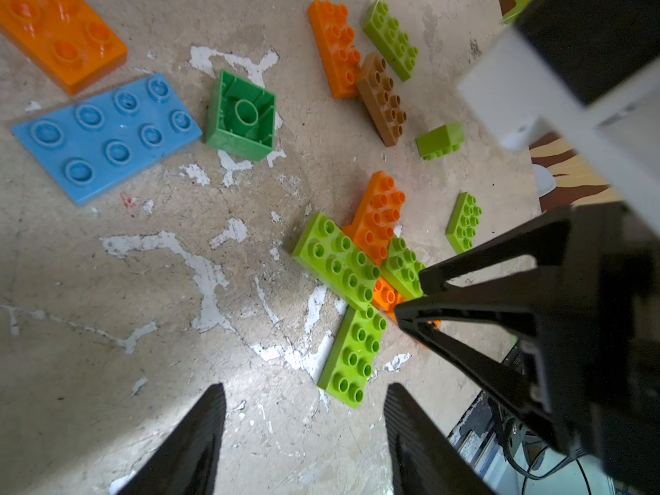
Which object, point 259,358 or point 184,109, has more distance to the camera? point 259,358
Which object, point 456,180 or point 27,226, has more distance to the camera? point 456,180
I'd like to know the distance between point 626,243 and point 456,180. 251 mm
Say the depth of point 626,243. 100 mm
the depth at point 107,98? 111 mm
